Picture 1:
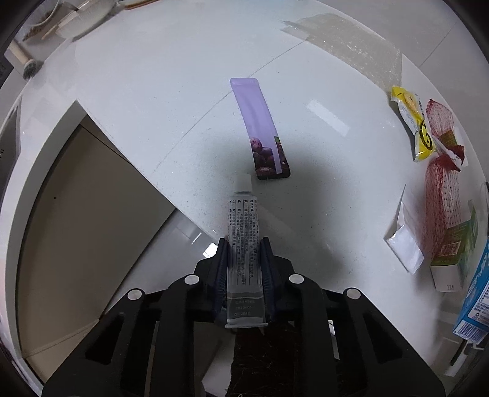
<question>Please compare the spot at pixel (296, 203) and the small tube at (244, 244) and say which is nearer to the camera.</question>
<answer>The small tube at (244, 244).</answer>
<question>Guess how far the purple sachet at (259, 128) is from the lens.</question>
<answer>I'd say 145 millimetres.</answer>
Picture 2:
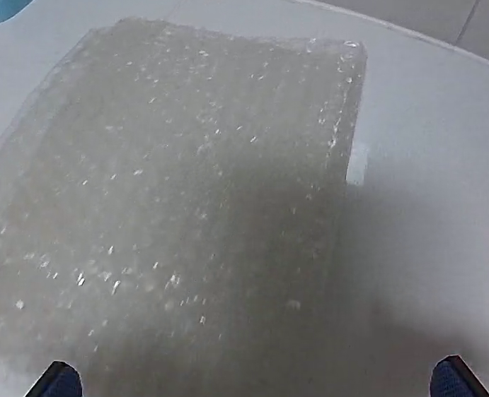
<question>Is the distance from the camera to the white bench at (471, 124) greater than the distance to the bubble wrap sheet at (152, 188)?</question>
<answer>yep</answer>
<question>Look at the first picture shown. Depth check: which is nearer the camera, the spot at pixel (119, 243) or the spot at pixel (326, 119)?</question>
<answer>The spot at pixel (326, 119) is closer to the camera.</answer>
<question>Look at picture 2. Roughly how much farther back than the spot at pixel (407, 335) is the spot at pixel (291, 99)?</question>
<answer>Roughly 62 millimetres farther from the camera.</answer>
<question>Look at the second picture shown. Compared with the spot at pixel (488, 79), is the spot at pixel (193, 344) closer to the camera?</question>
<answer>yep</answer>
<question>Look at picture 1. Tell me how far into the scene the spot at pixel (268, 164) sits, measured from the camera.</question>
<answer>Estimated at 137 millimetres.</answer>
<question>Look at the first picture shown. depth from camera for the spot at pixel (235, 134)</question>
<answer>Roughly 144 millimetres from the viewpoint.</answer>
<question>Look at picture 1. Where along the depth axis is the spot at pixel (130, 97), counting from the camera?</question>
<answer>152 millimetres or so.</answer>
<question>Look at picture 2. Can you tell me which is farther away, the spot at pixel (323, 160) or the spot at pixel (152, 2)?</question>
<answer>It would be the spot at pixel (152, 2).</answer>
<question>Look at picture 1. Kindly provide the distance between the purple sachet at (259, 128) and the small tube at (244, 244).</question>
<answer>~92 millimetres</answer>
